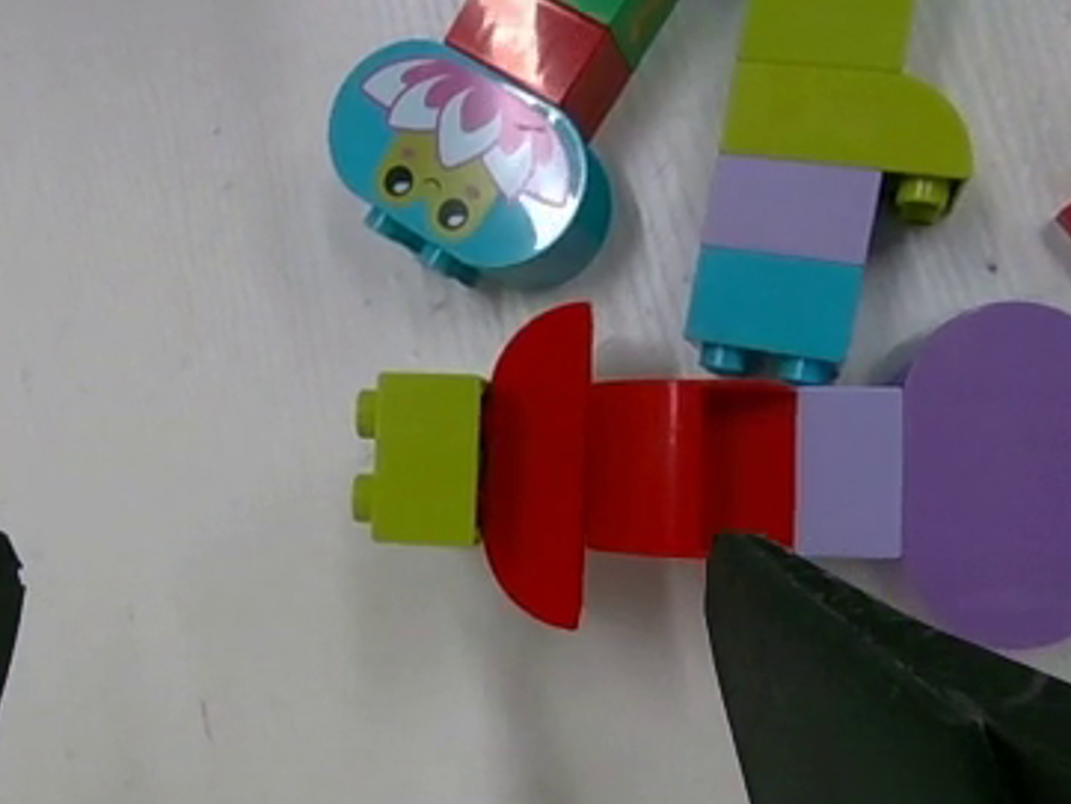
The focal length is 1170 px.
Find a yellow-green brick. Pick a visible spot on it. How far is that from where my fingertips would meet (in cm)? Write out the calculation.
Where the fingertips would meet: at (351, 558), depth: about 14.9 cm
Yellow-green brick: at (814, 16), depth: about 22.9 cm
Forward = object depth - fingertip depth = 22.9 - 14.9 = 8.0 cm
Right of the fingertips: about 8.9 cm
Down from the fingertips: about -9.9 cm
Straight-line distance = sqrt(forward^2 + right^2 + down^2) = sqrt(8.0^2 + 8.9^2 + (-9.9)^2) = 15.5 cm
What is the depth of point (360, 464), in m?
0.29
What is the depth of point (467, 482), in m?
0.21
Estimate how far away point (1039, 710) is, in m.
0.09
